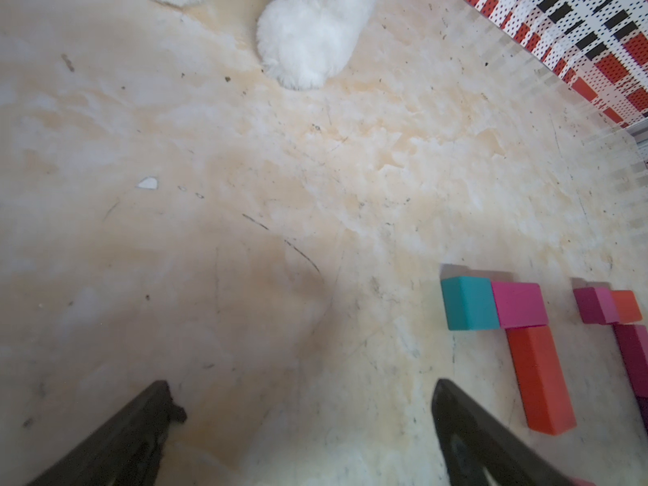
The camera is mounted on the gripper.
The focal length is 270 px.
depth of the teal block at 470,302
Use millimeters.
About 164 mm
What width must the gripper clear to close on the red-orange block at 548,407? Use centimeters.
About 3.2 cm
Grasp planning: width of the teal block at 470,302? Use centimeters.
About 3.2 cm
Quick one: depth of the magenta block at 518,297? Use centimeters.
About 18.8 cm
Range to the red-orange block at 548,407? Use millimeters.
About 172 mm
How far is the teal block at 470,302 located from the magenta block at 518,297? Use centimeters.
About 5.4 cm
